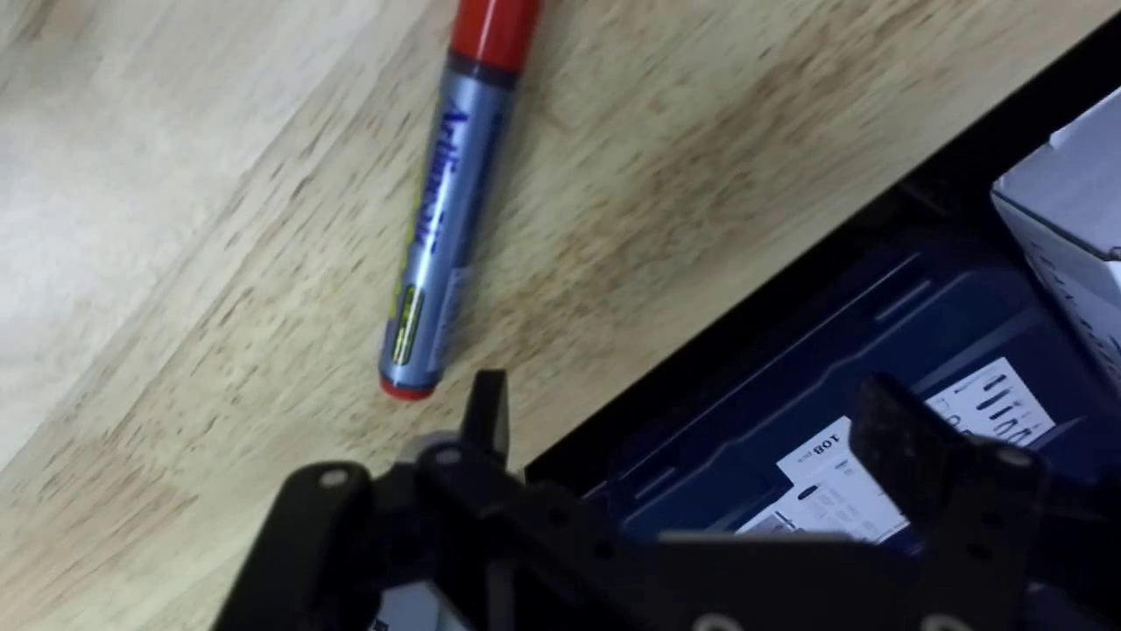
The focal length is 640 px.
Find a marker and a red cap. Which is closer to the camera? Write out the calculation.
Marker: at (473, 53), depth ≈ 13.8 cm
Red cap: at (410, 395), depth ≈ 18.1 cm
Depths: 13.8 < 18.1
Closer to the camera: marker
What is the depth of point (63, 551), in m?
0.232
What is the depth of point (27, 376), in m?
0.194
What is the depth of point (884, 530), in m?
0.566
